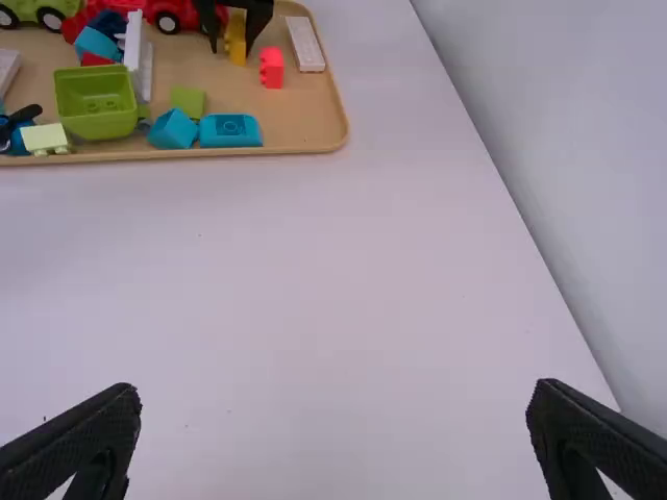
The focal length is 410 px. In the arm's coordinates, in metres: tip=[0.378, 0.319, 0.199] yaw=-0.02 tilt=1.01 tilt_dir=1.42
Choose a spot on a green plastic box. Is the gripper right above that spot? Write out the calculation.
Green plastic box: at (96, 99)
Where the gripper would land: (270, 470)
Offset right in the image ≈ -0.196 m
Offset up in the image ≈ 0.316 m
Image right, in the arm's axes = (cos(yaw), sin(yaw)) = (cos(-0.02), sin(-0.02)) = (1.000, -0.020)
Image up, in the arm's axes = (-sin(yaw), cos(yaw)) = (0.020, 1.000)
Move = offset right × image right + offset up × image up = -0.196 × (1.000, -0.020) + 0.316 × (0.020, 1.000) = (-0.190, 0.320) m
Target = tip + move = (0.378, 0.319) + (-0.190, 0.320) = (0.188, 0.639) m
Distance to move = √((-0.190)² + 0.320²) = 0.372 m
Lined up (within 0.02 m)? 0.372 ≥ 0.02, so no
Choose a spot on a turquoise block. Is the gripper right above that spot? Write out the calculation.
Turquoise block: at (221, 130)
Where the gripper would land: (270, 470)
Offset right in the image ≈ -0.075 m
Offset up in the image ≈ 0.305 m
Image right, in the arm's axes = (cos(yaw), sin(yaw)) = (cos(-0.02), sin(-0.02)) = (1.000, -0.020)
Image up, in the arm's axes = (-sin(yaw), cos(yaw)) = (0.020, 1.000)
Move = offset right × image right + offset up × image up = -0.075 × (1.000, -0.020) + 0.305 × (0.020, 1.000) = (-0.069, 0.306) m
Target = tip + move = (0.378, 0.319) + (-0.069, 0.306) = (0.309, 0.625) m
Distance to move = √((-0.069)² + 0.306²) = 0.314 m
Lined up (within 0.02 m)? 0.314 ≥ 0.02, so no
